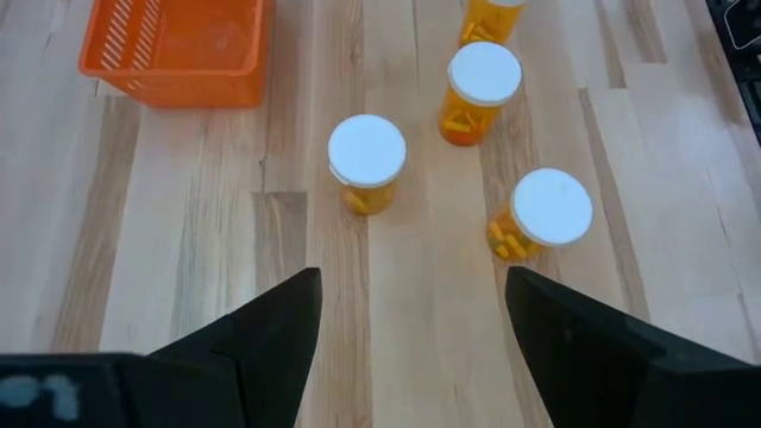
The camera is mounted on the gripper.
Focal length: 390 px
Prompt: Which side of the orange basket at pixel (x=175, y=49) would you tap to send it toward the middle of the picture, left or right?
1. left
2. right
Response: 1

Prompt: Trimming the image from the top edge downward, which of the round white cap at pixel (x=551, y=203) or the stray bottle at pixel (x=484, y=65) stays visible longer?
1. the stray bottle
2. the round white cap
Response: 2

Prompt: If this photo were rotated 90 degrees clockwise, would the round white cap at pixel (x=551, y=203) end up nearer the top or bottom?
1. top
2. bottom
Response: 2

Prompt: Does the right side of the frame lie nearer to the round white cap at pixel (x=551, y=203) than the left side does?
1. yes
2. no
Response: 1

